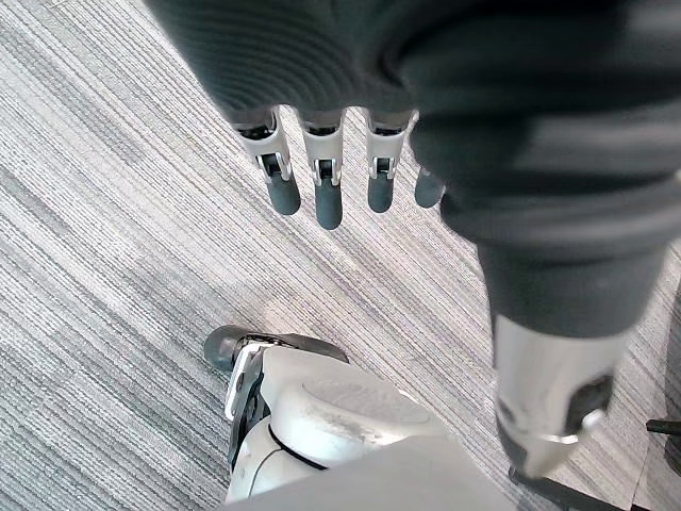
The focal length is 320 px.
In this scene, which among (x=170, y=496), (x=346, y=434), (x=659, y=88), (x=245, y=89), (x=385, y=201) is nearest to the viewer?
(x=659, y=88)

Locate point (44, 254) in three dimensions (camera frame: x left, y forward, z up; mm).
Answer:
(367, 383, 10)

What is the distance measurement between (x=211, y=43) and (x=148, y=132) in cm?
45.2

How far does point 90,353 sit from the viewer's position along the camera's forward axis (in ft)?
1.258

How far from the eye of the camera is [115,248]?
405 millimetres

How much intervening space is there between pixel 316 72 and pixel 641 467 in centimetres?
85.6

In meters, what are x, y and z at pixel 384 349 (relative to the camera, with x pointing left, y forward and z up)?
(-0.052, 0.475, -0.128)

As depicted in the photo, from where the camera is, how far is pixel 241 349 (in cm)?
38.7

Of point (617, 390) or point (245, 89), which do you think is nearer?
point (245, 89)

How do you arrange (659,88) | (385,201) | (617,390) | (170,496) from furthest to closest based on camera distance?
(617,390) → (170,496) → (385,201) → (659,88)

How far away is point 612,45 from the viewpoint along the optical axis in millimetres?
39

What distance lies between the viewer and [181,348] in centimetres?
40.8

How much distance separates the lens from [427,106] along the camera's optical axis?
0.053 metres

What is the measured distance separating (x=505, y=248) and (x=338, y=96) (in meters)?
0.054

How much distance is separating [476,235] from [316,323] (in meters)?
0.413

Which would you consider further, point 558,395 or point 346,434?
point 346,434

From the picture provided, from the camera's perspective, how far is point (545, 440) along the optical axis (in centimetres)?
6.7

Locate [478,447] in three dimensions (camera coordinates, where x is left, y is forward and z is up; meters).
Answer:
(-0.198, 0.492, -0.283)

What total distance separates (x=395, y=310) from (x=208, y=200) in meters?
0.312

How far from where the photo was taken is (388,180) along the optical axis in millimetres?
161

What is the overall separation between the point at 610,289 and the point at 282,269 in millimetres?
429

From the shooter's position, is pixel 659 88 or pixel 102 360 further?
pixel 102 360

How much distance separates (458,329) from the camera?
20.32 inches
